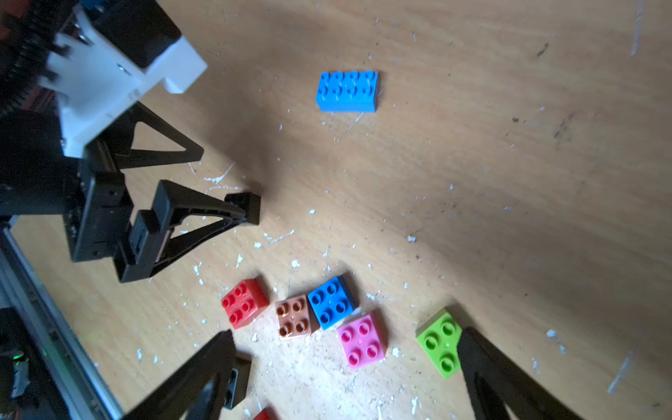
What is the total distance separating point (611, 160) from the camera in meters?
0.187

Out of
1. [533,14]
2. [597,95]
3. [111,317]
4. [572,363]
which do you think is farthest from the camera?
[111,317]

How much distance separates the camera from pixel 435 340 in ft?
0.570

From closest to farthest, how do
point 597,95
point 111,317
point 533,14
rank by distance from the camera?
point 597,95
point 533,14
point 111,317

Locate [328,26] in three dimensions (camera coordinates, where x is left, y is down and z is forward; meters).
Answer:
(0.014, -0.212, 0.293)

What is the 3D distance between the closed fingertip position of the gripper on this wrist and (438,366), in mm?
121

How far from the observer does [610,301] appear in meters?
0.170

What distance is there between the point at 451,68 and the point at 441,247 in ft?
0.556

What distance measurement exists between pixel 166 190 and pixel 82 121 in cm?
5.1

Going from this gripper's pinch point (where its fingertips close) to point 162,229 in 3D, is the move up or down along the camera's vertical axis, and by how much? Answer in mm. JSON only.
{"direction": "up", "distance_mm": 38}

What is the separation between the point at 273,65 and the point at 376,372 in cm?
34.1

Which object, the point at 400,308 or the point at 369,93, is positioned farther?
the point at 369,93

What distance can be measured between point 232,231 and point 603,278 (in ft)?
1.097

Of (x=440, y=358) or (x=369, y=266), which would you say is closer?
(x=440, y=358)

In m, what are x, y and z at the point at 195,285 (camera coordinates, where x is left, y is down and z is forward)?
(0.166, 0.083, 0.269)

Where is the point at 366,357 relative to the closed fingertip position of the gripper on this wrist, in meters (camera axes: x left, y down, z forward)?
(-0.021, 0.061, 0.093)

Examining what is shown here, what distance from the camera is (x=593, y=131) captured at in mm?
194

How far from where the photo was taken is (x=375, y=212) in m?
0.230

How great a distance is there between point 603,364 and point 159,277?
1.385 ft

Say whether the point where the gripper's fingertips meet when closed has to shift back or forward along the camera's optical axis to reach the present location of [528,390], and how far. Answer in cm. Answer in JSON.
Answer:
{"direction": "back", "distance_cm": 3.0}

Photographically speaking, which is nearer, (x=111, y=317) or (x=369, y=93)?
(x=369, y=93)

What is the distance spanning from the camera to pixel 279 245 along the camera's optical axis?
9.86 inches

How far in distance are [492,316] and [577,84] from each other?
20.1cm

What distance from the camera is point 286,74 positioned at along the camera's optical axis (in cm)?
29.6

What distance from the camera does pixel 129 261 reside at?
0.495 feet

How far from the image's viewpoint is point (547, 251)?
186mm

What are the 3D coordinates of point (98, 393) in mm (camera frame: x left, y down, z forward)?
(295, 211, 287)
